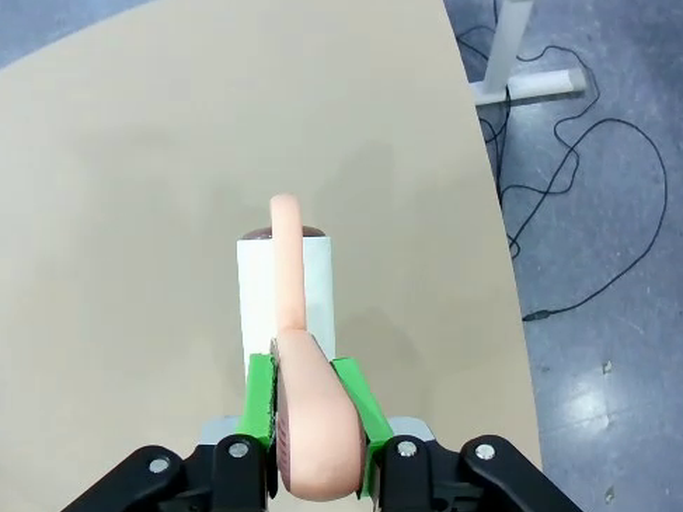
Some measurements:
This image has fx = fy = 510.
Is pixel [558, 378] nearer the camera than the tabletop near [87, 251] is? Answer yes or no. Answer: no
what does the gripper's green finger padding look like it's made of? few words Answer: Plastic or rubber
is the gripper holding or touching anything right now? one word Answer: Yes
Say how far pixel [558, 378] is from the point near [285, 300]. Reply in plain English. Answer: Best guess: 107.6 cm.
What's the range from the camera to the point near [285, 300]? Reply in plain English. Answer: Close to 17.6 cm.
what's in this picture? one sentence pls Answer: A wrist-camera view over a beige tabletop with a white object with a dark brown end on it, and black cables on the blue-grey floor to the right.
